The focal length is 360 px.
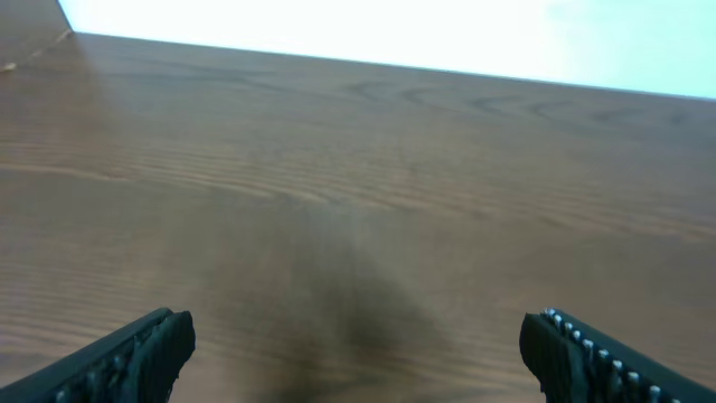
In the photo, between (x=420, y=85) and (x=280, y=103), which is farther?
(x=420, y=85)

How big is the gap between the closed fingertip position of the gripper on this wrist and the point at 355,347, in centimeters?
22.1

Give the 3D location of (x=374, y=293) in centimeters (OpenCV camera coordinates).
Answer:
(1.2, 8.4, 33.4)

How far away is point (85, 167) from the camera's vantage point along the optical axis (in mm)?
416

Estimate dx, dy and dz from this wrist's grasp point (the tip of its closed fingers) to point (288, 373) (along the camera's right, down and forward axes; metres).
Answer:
(-0.056, 0.099, 0.186)

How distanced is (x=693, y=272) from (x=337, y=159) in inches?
16.06

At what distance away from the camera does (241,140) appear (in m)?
0.47

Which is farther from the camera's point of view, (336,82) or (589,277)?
(336,82)

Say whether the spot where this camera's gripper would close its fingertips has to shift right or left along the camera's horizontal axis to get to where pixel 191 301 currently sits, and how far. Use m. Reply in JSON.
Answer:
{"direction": "left", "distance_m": 0.146}

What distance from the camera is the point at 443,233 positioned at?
38.9 centimetres

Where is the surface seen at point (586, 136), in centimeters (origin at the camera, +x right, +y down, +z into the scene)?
(33.7, -9.8, 53.8)

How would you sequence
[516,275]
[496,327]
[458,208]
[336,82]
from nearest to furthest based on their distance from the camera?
[496,327] → [516,275] → [458,208] → [336,82]

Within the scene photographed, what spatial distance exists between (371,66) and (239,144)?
0.961ft

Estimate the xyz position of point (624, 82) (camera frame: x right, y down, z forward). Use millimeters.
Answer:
(468, -212, 637)

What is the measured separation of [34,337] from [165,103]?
33.9cm

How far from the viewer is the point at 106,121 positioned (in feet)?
1.57

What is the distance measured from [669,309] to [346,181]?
1.148ft

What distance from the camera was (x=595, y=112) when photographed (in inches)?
23.04

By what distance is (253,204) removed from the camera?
15.66 inches

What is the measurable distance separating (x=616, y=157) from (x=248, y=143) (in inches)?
19.90

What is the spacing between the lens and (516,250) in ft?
1.25

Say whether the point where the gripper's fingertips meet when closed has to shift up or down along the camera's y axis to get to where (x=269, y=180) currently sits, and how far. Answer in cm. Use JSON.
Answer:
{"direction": "up", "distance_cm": 5.8}

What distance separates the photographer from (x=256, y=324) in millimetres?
306

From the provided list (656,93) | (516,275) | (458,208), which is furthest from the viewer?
(656,93)

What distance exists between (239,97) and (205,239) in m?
0.26

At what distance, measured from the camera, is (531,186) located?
1.484ft

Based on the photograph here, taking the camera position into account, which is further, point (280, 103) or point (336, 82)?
point (336, 82)
